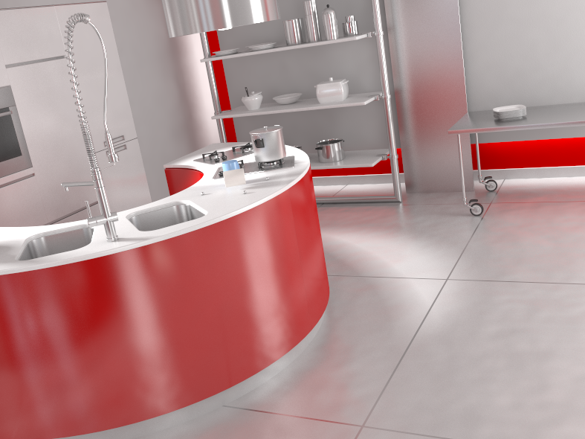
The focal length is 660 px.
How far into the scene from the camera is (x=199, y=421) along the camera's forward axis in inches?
117

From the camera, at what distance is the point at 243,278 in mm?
2980

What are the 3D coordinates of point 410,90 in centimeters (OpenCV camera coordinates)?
(100, -109, 558)

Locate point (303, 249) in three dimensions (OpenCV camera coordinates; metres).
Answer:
(0.06, 0.15, 3.36)

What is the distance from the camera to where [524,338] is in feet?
10.5

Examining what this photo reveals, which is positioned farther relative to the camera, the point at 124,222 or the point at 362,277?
the point at 362,277

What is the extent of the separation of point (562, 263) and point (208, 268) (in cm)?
226

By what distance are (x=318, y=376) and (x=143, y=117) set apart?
11.5ft

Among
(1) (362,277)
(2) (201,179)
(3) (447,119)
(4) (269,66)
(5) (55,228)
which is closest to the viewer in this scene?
(5) (55,228)

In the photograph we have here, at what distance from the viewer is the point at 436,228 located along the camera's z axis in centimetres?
491

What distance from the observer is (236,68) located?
20.7ft

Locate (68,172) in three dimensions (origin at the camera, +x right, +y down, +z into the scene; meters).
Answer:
(-1.75, -0.37, 5.11)

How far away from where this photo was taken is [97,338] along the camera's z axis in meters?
2.72

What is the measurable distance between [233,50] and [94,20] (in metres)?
1.18

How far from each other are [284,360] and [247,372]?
0.28m

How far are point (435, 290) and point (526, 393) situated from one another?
1.15 meters

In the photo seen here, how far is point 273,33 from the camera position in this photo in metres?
6.02

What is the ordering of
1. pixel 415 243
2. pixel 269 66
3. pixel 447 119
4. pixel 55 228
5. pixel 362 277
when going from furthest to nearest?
pixel 269 66 > pixel 447 119 > pixel 415 243 > pixel 362 277 > pixel 55 228

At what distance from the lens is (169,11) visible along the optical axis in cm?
355

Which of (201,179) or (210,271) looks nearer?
(210,271)

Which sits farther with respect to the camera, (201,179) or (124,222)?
(201,179)

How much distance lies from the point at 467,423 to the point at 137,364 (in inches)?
54.2

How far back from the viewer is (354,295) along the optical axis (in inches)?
157
